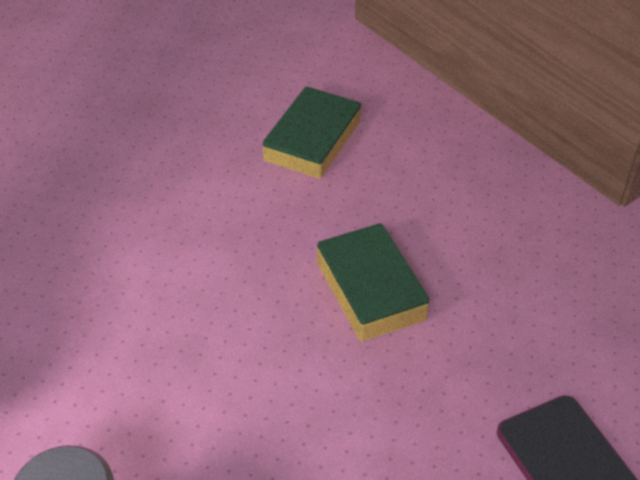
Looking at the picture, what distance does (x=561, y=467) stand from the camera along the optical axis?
0.780m

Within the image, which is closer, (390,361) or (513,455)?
(513,455)

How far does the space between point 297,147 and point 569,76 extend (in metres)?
0.271

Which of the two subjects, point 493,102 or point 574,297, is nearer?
point 574,297

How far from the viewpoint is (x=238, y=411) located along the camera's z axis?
823 mm

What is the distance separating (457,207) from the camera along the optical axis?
3.231 feet

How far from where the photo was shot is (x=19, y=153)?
1036 mm

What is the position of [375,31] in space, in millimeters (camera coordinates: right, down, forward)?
(65, -244, 1179)

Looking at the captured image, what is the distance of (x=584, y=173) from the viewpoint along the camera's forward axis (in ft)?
3.296

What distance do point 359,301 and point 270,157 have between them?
0.223 meters

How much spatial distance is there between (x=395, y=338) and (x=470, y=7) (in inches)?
14.43

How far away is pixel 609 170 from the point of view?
0.974m

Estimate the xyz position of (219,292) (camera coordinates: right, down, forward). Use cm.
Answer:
(-9.1, 4.7, 91.0)

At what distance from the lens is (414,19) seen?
110.9cm

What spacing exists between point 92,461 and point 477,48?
1.994 ft

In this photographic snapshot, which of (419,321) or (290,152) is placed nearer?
(419,321)

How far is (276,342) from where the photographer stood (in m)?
0.871
